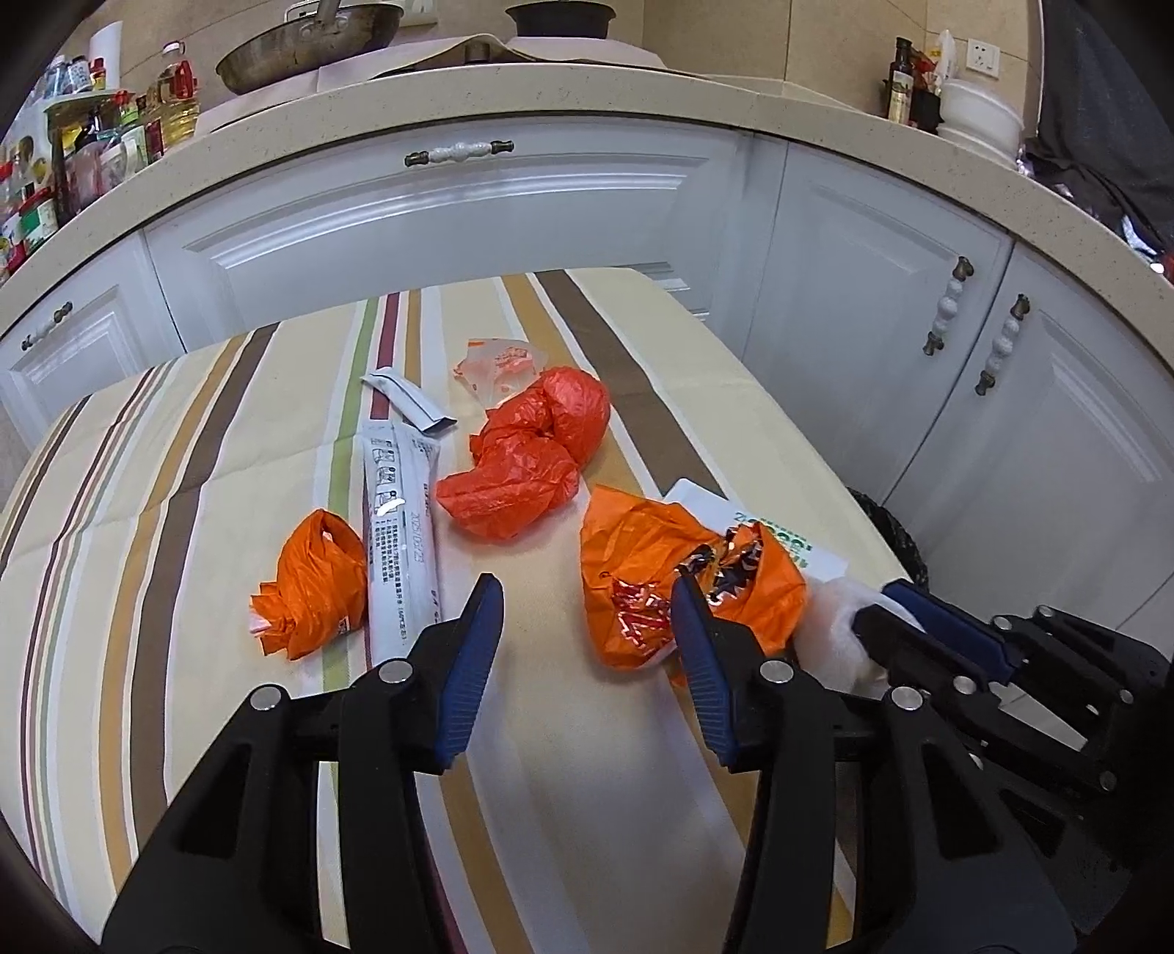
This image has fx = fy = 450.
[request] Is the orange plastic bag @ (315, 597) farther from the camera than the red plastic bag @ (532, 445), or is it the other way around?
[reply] The red plastic bag.
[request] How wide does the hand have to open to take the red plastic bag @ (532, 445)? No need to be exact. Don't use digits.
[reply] Five centimetres.
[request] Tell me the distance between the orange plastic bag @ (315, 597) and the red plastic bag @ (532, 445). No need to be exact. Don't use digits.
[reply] Ten centimetres.
